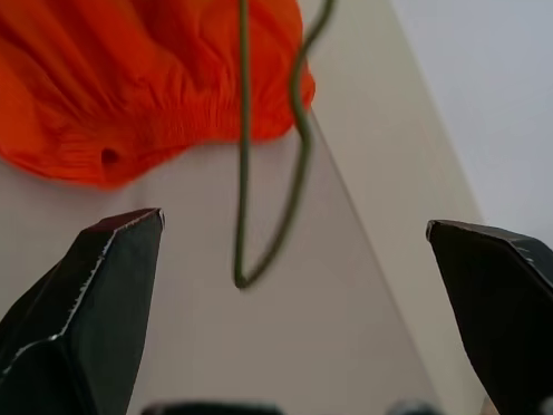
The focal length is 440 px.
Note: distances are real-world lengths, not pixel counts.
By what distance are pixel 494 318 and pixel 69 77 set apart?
205 millimetres

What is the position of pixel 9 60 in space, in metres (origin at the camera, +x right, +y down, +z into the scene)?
(-0.120, -0.066, 0.193)

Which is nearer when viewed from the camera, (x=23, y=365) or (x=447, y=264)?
(x=23, y=365)

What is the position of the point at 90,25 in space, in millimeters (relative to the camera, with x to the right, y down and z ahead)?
(-92, -91, 214)

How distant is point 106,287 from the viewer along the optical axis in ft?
0.22

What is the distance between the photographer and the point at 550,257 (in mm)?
71

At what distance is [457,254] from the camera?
0.301 feet

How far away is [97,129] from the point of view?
212 mm

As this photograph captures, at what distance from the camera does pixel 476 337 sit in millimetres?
83

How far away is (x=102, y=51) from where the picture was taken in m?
0.22

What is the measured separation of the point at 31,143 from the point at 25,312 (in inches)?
6.11

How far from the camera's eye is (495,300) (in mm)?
77

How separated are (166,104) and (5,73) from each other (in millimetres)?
76

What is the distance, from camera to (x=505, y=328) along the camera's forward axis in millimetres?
74

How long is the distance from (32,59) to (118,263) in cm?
17.2

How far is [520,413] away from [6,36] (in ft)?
0.77

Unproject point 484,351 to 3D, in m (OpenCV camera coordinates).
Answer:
(0.038, 0.026, 0.080)

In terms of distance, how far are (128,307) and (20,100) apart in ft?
0.52

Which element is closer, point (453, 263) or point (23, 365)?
point (23, 365)

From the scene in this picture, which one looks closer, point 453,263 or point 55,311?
point 55,311

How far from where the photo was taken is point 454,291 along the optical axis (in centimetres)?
9.2
